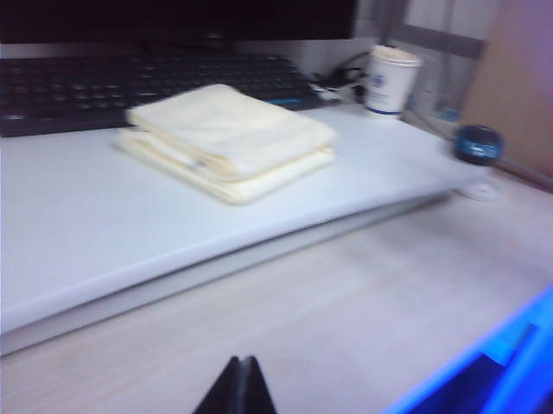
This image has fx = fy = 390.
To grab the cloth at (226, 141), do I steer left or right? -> left
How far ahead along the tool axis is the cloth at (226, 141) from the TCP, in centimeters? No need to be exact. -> 30
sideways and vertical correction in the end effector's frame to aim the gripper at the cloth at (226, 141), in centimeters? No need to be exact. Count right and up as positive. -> [-5, -5]
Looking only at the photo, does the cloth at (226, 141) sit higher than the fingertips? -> yes
